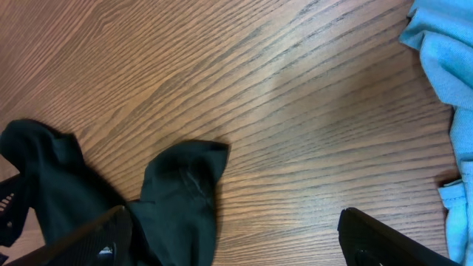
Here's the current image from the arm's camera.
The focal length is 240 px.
In which lateral direction, left or right, does the cloth seen at (437, 33) sit relative to the gripper? -> right
With 50 centimetres more along my pointing direction, would I still be short of the black garment seen at (58, 187)? Return a boolean. -> false
Robot, how far forward along the tool axis is the cloth seen at (437, 33) from your fingertips? (Unit: centimeters) Digits only. -> 8
